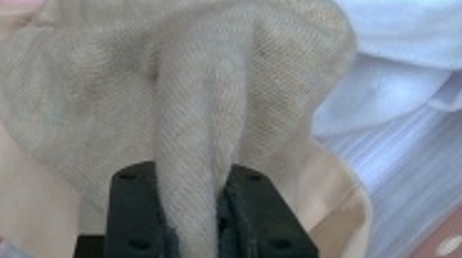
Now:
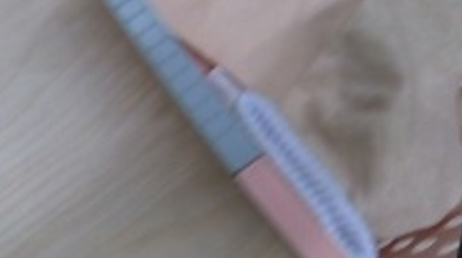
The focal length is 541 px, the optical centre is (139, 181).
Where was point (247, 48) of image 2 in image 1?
[37, 208]
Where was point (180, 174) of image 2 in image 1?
out of view
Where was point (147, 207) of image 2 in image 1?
out of view
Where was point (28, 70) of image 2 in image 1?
out of view
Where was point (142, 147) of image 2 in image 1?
out of view
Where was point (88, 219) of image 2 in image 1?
out of view
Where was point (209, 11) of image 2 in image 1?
out of view
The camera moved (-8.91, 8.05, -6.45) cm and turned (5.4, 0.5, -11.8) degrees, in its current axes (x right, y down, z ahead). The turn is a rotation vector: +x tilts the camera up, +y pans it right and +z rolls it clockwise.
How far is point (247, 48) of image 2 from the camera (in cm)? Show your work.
In image 1: (37, 208)
Lens distortion: small
With the camera's turn undone = (37, 208) rotated by (-5.4, -0.5, 11.8) degrees = (23, 237)
Parallax in x = 23 - 247 = -224 px
Pixels from centre = 23 - 139 = -116 px
Depth = (focal length * move right - pixels from centre * move ahead) / parallax = (541 * (-8.91) - (-116) * (-6.45)) / (-224) = (-4820.31 - 748.2) / (-224) = -5568.51 / (-224) = 24.9 cm
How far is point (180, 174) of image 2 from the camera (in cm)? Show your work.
In image 1: out of view, so can't triangulate
Depth by eye ≈ 25.0 cm
